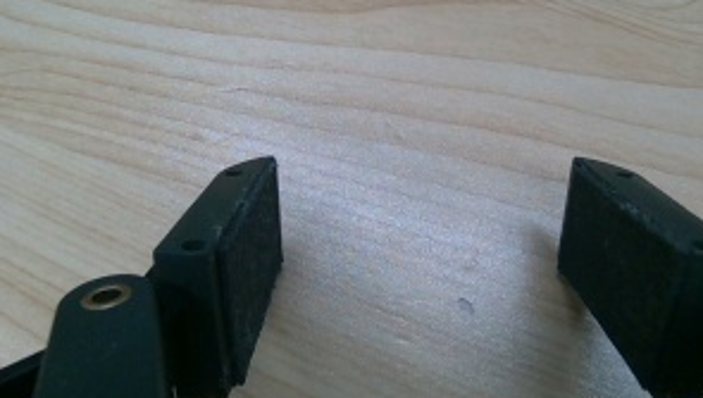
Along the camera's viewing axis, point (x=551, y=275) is 11 cm out.
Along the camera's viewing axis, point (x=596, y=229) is 8 cm out.
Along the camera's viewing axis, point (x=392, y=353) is 11 cm out.
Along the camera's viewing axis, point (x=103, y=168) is 13 cm out.
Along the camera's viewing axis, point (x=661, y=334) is 7 cm out.
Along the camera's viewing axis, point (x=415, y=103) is 13 cm out.
